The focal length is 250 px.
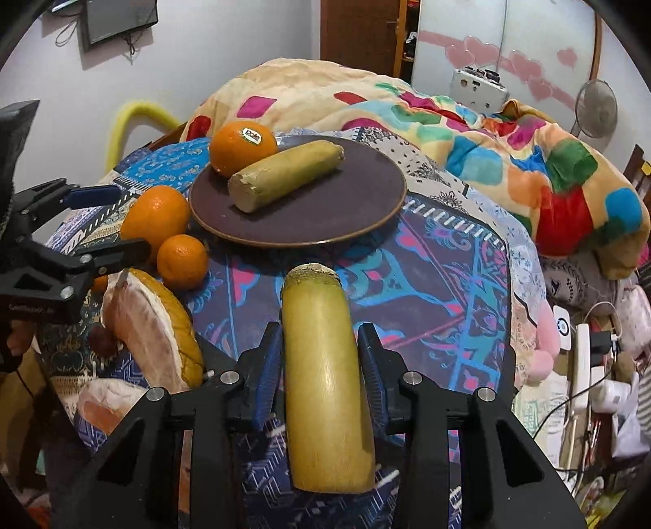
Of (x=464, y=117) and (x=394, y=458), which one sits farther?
(x=464, y=117)

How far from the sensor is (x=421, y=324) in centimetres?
14.3

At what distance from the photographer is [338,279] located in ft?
0.425

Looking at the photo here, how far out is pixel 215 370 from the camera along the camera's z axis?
0.404 ft

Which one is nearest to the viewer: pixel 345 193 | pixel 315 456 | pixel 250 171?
pixel 315 456

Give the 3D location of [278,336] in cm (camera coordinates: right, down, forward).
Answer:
(-1.7, 2.9, 10.7)

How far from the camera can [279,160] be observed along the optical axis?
0.624ft

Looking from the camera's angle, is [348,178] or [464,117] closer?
[348,178]

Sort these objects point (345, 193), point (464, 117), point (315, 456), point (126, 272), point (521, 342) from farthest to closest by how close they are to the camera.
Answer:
point (464, 117), point (521, 342), point (345, 193), point (126, 272), point (315, 456)

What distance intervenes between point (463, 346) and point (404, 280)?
2.36 inches

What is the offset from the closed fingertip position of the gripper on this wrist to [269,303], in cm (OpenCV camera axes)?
(-3.1, -1.6, 2.4)

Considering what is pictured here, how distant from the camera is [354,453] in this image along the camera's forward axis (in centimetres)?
7.7

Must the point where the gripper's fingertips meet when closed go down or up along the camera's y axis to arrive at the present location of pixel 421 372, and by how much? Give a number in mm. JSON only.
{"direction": "down", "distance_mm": 21}

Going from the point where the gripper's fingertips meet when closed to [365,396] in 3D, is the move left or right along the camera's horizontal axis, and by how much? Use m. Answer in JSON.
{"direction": "right", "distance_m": 0.019}

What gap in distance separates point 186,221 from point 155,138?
1386 mm

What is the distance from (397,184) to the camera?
8.02 inches

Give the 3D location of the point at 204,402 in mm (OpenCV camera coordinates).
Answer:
(-35, 40, 64)

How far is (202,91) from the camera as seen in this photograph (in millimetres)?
1157

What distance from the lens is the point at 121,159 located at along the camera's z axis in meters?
0.894

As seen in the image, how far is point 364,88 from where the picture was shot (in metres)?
0.579

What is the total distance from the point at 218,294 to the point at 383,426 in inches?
5.02

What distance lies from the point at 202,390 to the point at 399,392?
64 mm

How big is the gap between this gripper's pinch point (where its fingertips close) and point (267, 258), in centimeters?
7.3

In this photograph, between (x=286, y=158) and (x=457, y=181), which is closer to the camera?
(x=286, y=158)

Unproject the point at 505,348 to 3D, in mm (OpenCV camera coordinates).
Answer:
(126, 52, 128)

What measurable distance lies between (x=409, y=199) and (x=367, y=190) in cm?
4.2

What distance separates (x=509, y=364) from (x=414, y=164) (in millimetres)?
298
